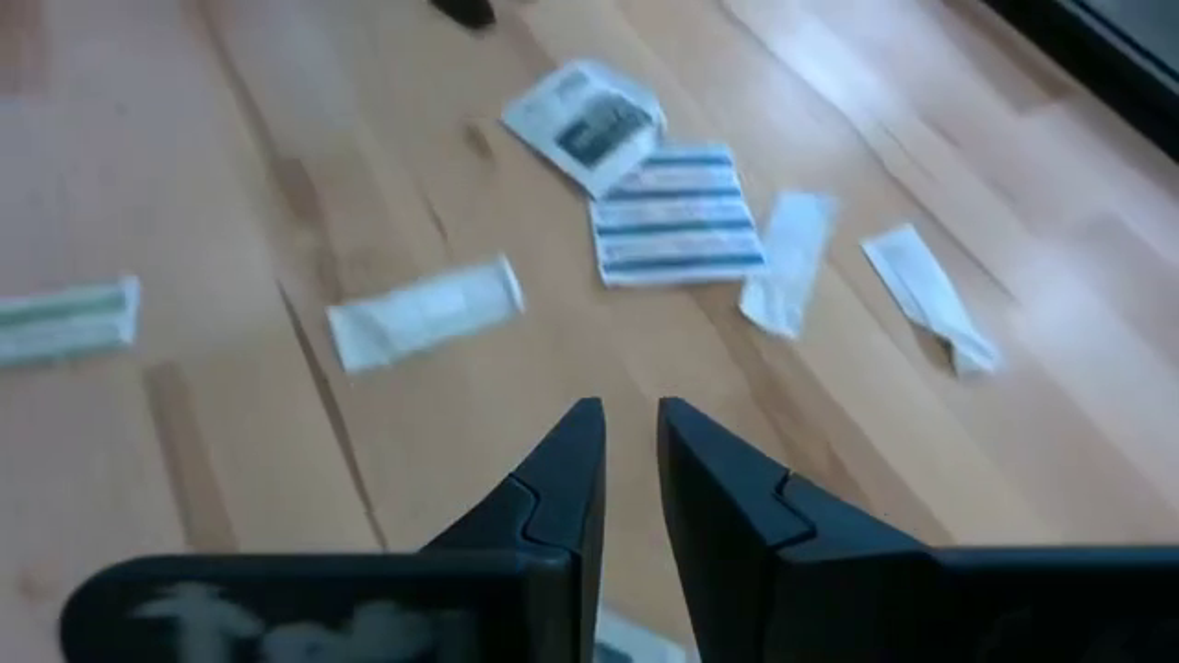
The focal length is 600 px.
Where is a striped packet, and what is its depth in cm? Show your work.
Location: (677, 238)
Endpoints: (592, 221), (748, 209)
Size in the image = √((748 - 592)² + (221 - 209)²) = 156 px
Actual size ≈ 6.0 cm
Distance from the camera = focal length · actual size / size in the image = 600 · 6.0 / 156 = 23.1 cm
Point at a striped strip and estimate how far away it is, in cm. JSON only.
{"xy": [747, 258], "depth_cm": 21.5}
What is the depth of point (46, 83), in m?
0.220
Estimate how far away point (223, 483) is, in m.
0.163
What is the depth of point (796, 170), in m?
0.238
